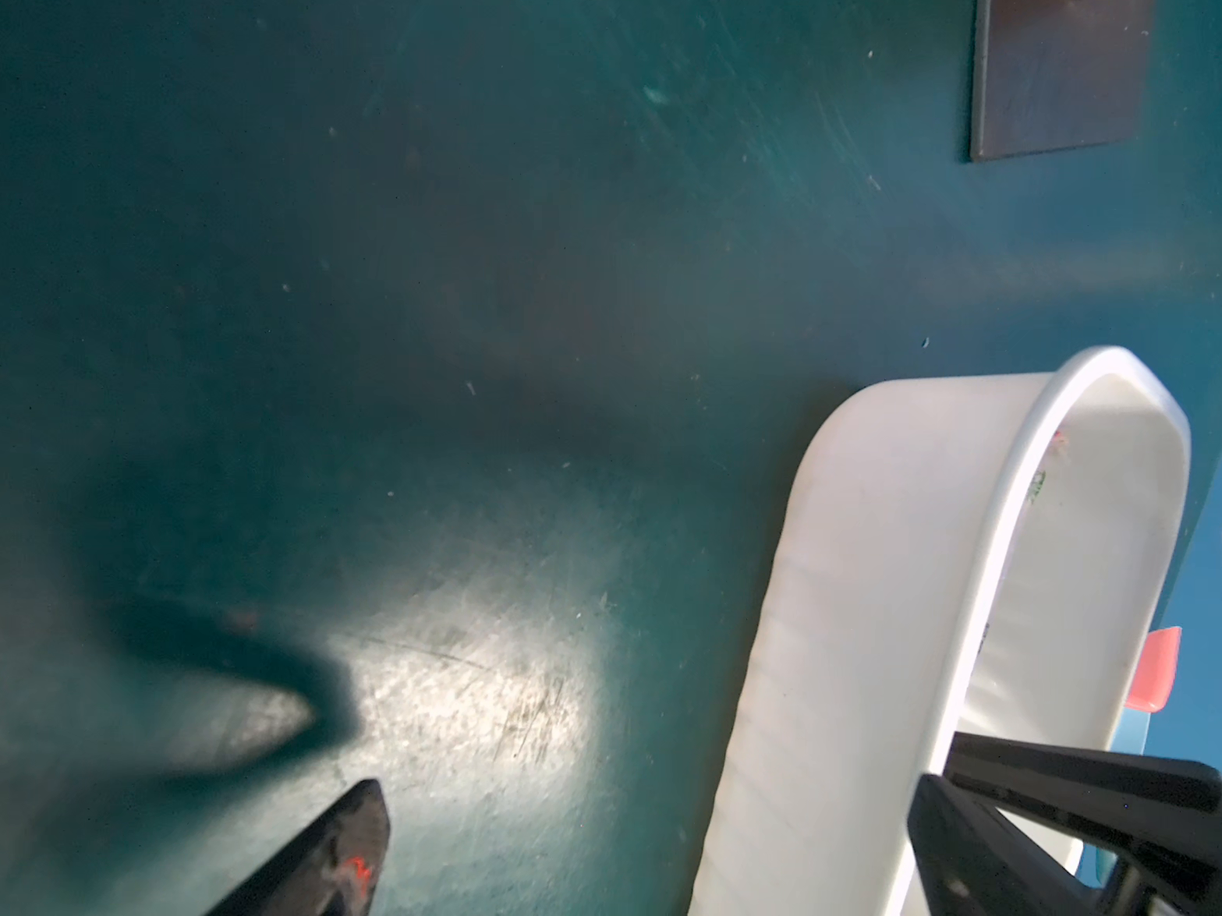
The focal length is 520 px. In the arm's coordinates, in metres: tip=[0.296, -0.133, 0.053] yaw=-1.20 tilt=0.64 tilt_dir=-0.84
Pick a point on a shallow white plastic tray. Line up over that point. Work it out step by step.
Shallow white plastic tray: pixel (983, 498)
Going straight down, the gripper lands at: (559, 659)
Error right in the picture ≈ 0.065 m
Error up in the picture ≈ 0.041 m
Picture right, in the arm's axes = (cos(yaw), sin(yaw)) = (cos(-1.20), sin(-1.20)) = (0.362, -0.932)
Picture up, in the arm's axes = (-sin(yaw), cos(yaw)) = (0.932, 0.362)
Move = error right · picture right + error up · picture up = 0.065 · (0.362, -0.932) + 0.041 · (0.932, 0.362) = (0.062, -0.046) m
Target = tip + move = (0.296, -0.133) + (0.062, -0.046) = (0.358, -0.179) m
Length of the move = √(0.062² + (-0.046)²) = 0.077 m
Lined up before the move (within 0.02 m)? 0.077 ≥ 0.02, so no
